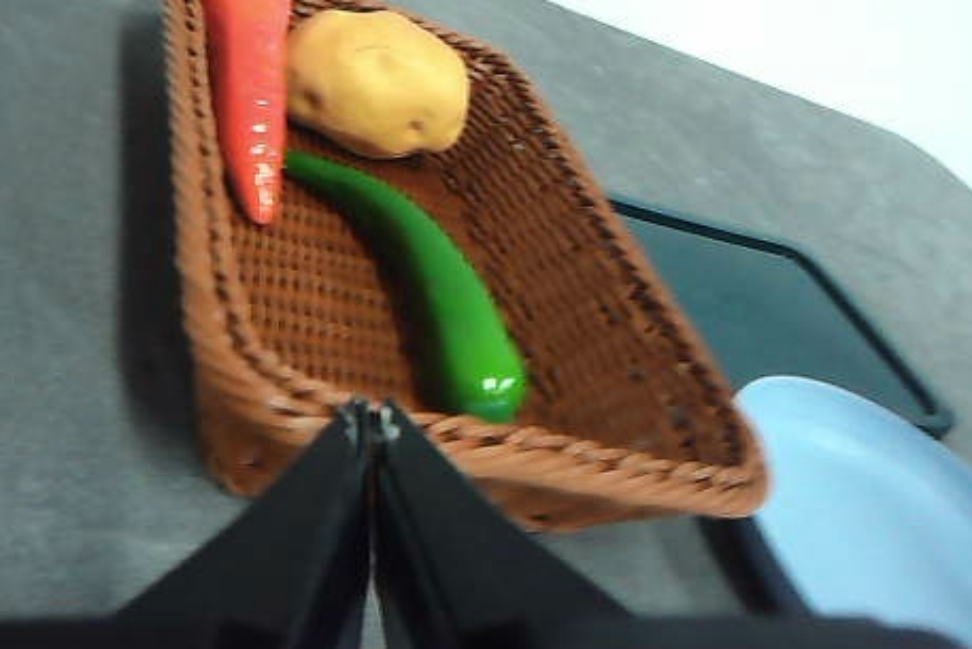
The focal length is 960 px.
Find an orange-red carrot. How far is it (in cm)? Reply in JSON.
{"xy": [245, 54], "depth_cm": 38.9}
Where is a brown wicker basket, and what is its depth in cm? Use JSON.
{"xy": [232, 364], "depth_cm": 22.9}
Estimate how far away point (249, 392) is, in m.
0.227
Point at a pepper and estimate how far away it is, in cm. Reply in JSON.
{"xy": [430, 292], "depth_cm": 34.2}
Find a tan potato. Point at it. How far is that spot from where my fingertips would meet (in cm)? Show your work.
Where the fingertips would meet: at (370, 432), depth ≈ 13.3 cm
Tan potato: at (379, 86), depth ≈ 42.4 cm
Ahead = object depth - fingertip depth = 42.4 - 13.3 = 29.1 cm
Right of the fingertips ≈ 0.4 cm
Down from the fingertips ≈ -9.3 cm
Total distance = √(ahead² + right² + down²) = √(29.1² + 0.4² + (-9.3)²) = 30.6 cm
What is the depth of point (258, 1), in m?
0.407
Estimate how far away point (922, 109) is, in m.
1.085
